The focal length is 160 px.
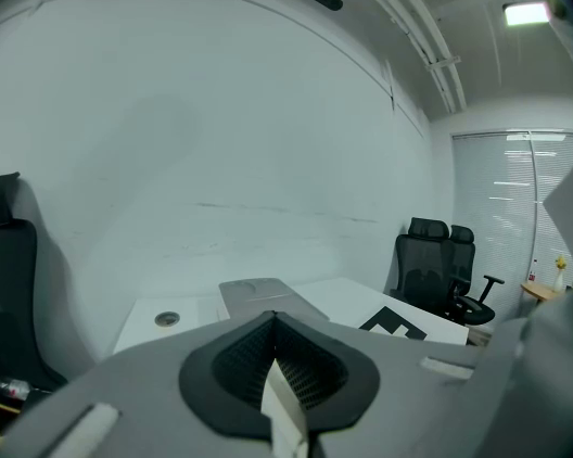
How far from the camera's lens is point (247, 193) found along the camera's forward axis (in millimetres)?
556

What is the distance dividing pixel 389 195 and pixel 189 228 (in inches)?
48.17

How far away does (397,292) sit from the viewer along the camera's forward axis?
978 mm

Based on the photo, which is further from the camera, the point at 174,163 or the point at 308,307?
the point at 174,163

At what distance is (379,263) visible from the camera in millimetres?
1089

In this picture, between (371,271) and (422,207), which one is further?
(422,207)

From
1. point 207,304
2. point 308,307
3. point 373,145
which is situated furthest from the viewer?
point 373,145

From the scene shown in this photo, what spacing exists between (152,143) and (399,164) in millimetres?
1551

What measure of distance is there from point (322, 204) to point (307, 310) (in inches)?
20.22

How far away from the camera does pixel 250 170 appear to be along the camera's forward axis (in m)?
0.550

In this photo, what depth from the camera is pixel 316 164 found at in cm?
69.8

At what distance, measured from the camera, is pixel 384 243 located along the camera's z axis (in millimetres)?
1098

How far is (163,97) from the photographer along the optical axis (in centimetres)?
35.9

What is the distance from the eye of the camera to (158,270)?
1.388ft

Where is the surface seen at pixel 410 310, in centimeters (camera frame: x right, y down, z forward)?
(46.8, 30.1, 49.4)

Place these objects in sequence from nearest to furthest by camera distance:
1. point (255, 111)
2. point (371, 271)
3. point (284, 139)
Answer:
point (255, 111), point (284, 139), point (371, 271)

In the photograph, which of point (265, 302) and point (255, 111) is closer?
point (265, 302)

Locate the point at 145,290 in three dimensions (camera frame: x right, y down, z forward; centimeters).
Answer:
(-44.8, 19.6, 40.0)

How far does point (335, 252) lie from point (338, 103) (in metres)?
0.792

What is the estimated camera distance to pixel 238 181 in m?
0.533

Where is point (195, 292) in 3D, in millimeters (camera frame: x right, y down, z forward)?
(-308, 218, 489)

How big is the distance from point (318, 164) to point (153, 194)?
25.50 inches

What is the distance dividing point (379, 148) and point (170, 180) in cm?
118.1
